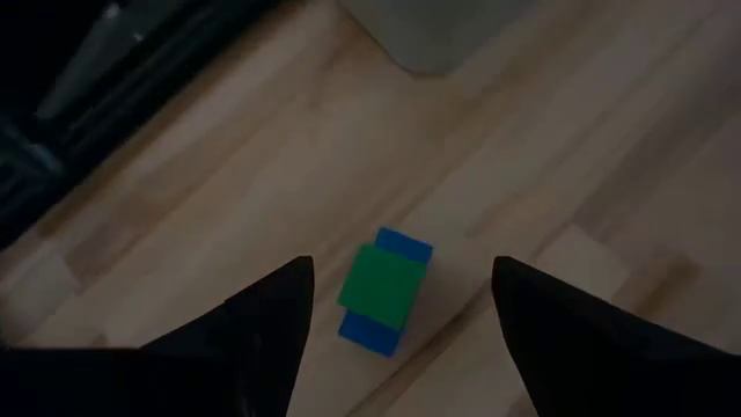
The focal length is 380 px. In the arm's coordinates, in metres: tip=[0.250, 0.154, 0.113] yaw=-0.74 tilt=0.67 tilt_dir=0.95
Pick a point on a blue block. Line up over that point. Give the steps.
Blue block: at (369, 333)
Spot straight below the gripper: (409, 297)
Offset right in the picture ≈ -0.021 m
Offset up in the picture ≈ -0.015 m
Picture right, in the arm's axes = (cos(yaw), sin(yaw)) = (cos(-0.74), sin(-0.74)) = (0.738, -0.674)
Picture up, in the arm's axes = (-sin(yaw), cos(yaw)) = (0.674, 0.738)
Move = offset right × picture right + offset up × picture up = -0.021 × (0.738, -0.674) + (-0.015) × (0.674, 0.738) = (-0.026, 0.003) m
New position = tip + move = (0.250, 0.154) + (-0.026, 0.003) = (0.224, 0.157) m
Length of the move = √((-0.026)² + 0.003²) = 0.026 m
Lined up before moving (within 0.02 m)? 0.026 ≥ 0.02, so no
